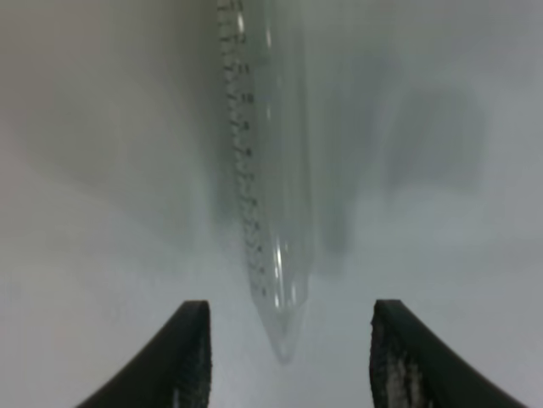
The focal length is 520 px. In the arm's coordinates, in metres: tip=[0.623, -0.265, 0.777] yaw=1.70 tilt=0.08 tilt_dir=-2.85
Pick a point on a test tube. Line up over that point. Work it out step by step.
Test tube: at (271, 188)
Where the gripper would land: (279, 268)
Offset right in the image: about -0.003 m
Offset up in the image: about 0.026 m
Image right, in the arm's axes = (cos(yaw), sin(yaw)) = (cos(1.70), sin(1.70)) = (-0.129, 0.992)
Image up, in the arm's axes = (-sin(yaw), cos(yaw)) = (-0.992, -0.129)
Move = offset right * image right + offset up * image up = -0.003 * (-0.129, 0.992) + 0.026 * (-0.992, -0.129) = (-0.025, -0.006) m
New position = tip + move = (0.623, -0.265) + (-0.025, -0.006) = (0.598, -0.271) m
Distance to move = sqrt((-0.025)^2 + (-0.006)^2) = 0.026 m
Lined up already (within 0.02 m)? 0.026 >= 0.02, so no
